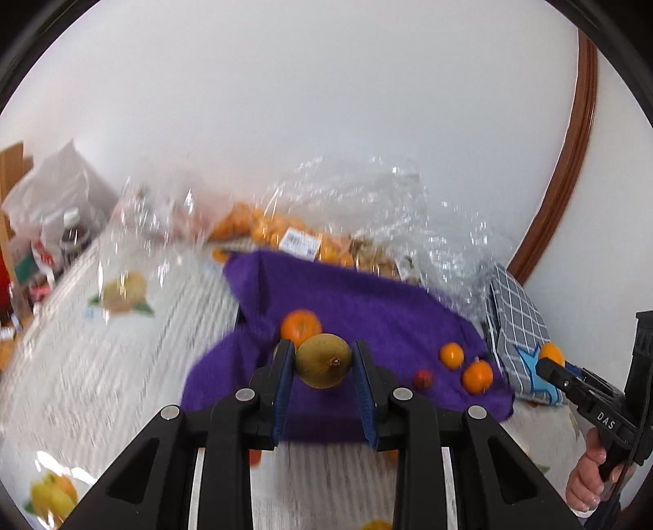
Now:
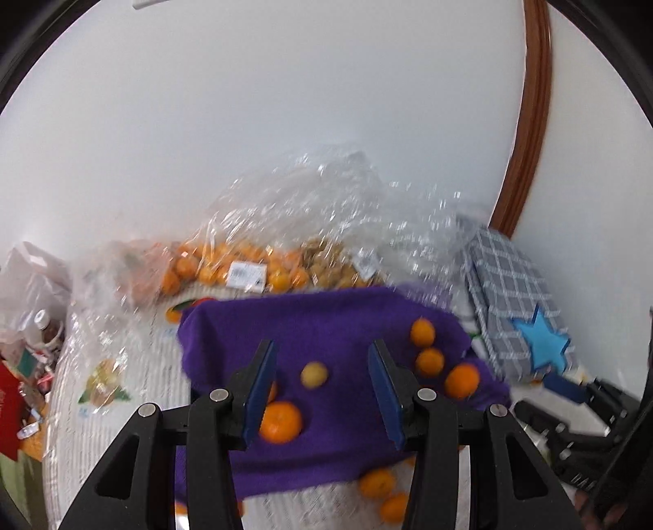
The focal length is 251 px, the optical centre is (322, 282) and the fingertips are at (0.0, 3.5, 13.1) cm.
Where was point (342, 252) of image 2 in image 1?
[388, 249]
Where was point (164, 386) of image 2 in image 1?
[198, 312]
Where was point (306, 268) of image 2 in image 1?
[352, 255]
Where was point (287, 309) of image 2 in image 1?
[335, 279]
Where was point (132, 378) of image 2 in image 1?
[161, 296]
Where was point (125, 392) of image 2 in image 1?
[149, 306]
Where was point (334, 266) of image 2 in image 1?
[376, 261]
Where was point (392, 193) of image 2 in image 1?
[440, 212]
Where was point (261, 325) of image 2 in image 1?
[309, 285]
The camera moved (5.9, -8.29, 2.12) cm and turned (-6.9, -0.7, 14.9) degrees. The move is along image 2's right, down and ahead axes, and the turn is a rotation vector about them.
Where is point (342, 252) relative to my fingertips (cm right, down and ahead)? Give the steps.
In image 1: (388, 249)
Lens distortion: small
Corrected for the turn = (388, 249) rotated by (6.9, 0.7, -14.9) degrees = (378, 201)
Disparity in y = 201 - 252 = -51 px
Pixels from centre = 201 - 282 = -81 px
Depth = (focal length × move down - pixels from centre × move ahead) / disparity = (251 × (-8.29) - (-81) × 2.12) / (-51) = (-2080.79 - (-171.72)) / (-51) = -1909.07 / (-51) = 37.4 cm
Right of the camera = (x - centre x) × depth / focal length = (342 - 322) × 37.4 / 251 = 3.0 cm
Down from the camera = (y - centre y) × depth / focal length = (252 - 282) × 37.4 / 251 = -4.5 cm
Offset = (right, down, depth) - fingertips = (3.0, -4.5, 37.4) - (0.0, 3.5, 13.1) = (3.0, -8.0, 24.3) cm
Would the fingertips close on that exact spot? no
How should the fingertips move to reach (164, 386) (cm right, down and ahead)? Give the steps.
In image 1: (198, 312)
Lens distortion: too large to triangulate
Estimated depth ≈ 22.6 cm
Right of the camera ≈ -17.9 cm
Down from the camera ≈ 11.8 cm
Offset = (right, down, depth) - fingertips = (-17.9, 11.8, 22.6) - (0.0, 3.5, 13.1) = (-17.9, 8.3, 9.5) cm
Would the fingertips close on that exact spot? no
